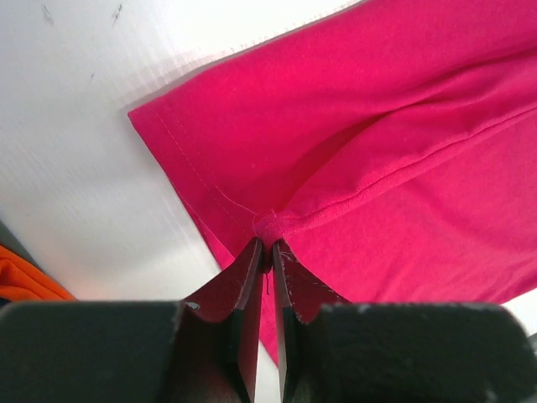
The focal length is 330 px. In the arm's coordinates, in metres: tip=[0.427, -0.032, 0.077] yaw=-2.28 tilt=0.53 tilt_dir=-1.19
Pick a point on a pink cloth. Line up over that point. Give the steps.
Pink cloth: pixel (367, 138)
Spot straight below the gripper: (266, 244)
Error right in the picture ≈ 0.080 m
Error up in the picture ≈ 0.032 m
Picture right, in the arm's axes = (cos(yaw), sin(yaw)) = (cos(-2.28), sin(-2.28)) = (-0.651, -0.759)
Picture up, in the arm's axes = (-sin(yaw), cos(yaw)) = (0.759, -0.651)
Move = error right × picture right + error up × picture up = 0.080 × (-0.651, -0.759) + 0.032 × (0.759, -0.651) = (-0.028, -0.082) m
Target = tip + move = (0.427, -0.032) + (-0.028, -0.082) = (0.399, -0.114) m
Distance to move = √((-0.028)² + (-0.082)²) = 0.087 m
Lined up already (within 0.02 m)? 0.087 ≥ 0.02, so no
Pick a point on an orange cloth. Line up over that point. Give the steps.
Orange cloth: pixel (23, 281)
Spot straight below the gripper: (266, 244)
Error right in the picture ≈ -0.121 m
Error up in the picture ≈ -0.029 m
Picture right, in the arm's axes = (cos(yaw), sin(yaw)) = (cos(-2.28), sin(-2.28)) = (-0.651, -0.759)
Picture up, in the arm's axes = (-sin(yaw), cos(yaw)) = (0.759, -0.651)
Move = error right × picture right + error up × picture up = -0.121 × (-0.651, -0.759) + (-0.029) × (0.759, -0.651) = (0.057, 0.111) m
Target = tip + move = (0.427, -0.032) + (0.057, 0.111) = (0.484, 0.079) m
Distance to move = √(0.057² + 0.111²) = 0.125 m
Lined up already (within 0.02 m)? 0.125 ≥ 0.02, so no
